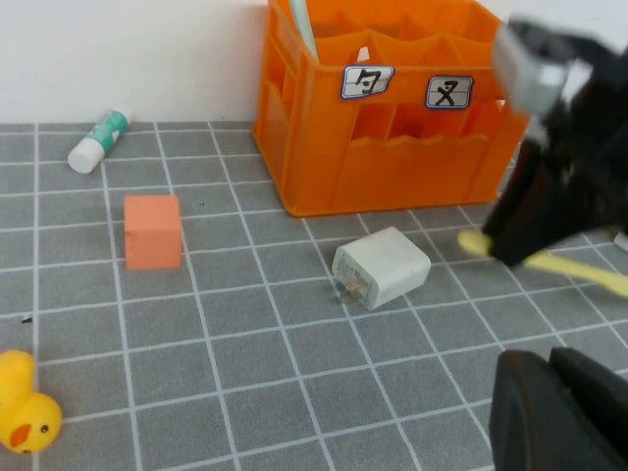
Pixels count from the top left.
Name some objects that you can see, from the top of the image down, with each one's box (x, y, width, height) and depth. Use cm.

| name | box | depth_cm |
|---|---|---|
| orange plastic crate | [253, 0, 275, 217] | 45.4 |
| green glue stick | [68, 106, 64, 68] | 48.5 |
| orange cube | [124, 195, 59, 75] | 39.7 |
| white power adapter | [332, 227, 99, 83] | 41.8 |
| yellow rubber duck | [0, 350, 63, 103] | 29.1 |

